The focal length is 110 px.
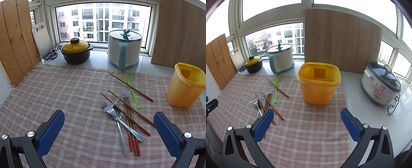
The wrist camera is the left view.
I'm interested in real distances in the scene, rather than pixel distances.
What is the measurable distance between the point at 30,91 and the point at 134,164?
0.494m

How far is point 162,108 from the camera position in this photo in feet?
1.140

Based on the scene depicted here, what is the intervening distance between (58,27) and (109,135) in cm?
75.8

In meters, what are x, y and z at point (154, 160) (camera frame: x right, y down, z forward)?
(0.141, 0.217, 0.220)

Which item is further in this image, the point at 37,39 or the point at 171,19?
the point at 37,39

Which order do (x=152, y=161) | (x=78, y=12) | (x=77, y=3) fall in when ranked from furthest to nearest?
(x=78, y=12), (x=77, y=3), (x=152, y=161)

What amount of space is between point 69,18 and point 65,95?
53.2 centimetres

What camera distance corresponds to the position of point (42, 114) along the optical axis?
0.337 meters

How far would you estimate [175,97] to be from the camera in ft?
1.049

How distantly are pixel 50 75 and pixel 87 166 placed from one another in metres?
0.433

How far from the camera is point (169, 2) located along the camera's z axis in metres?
0.346

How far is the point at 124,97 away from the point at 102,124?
13.0 cm

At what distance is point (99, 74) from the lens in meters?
0.493

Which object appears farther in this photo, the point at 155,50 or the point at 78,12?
the point at 78,12

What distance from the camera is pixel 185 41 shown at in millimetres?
432

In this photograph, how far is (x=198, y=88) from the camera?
0.793 feet

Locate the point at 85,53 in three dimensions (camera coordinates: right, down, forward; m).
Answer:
(-0.091, -0.152, 0.530)

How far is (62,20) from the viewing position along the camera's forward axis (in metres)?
0.628

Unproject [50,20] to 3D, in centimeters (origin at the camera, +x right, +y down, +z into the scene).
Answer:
(-36.5, -43.3, 58.3)

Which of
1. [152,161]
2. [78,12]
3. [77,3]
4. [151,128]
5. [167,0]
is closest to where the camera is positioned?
[152,161]

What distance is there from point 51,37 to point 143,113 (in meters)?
0.740

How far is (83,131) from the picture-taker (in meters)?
0.302
